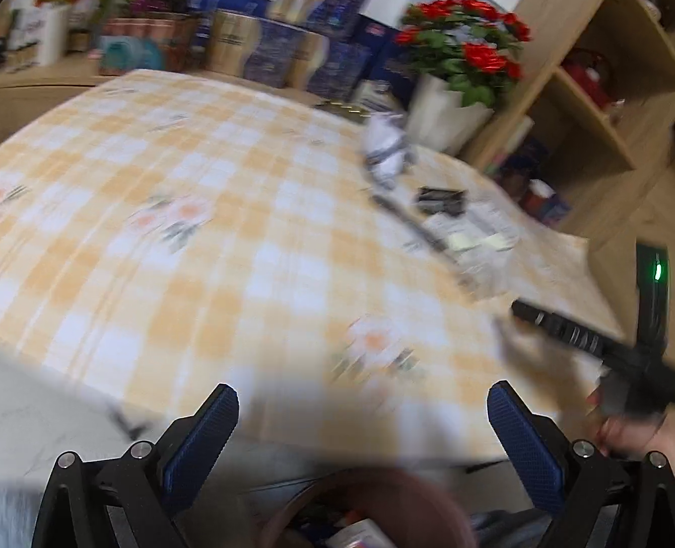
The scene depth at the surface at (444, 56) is 467 mm.
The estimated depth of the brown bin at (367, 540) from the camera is 319 mm.
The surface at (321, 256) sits 247 mm from the camera.
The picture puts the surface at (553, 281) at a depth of 461 mm.
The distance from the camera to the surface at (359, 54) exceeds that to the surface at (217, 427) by 541 mm.
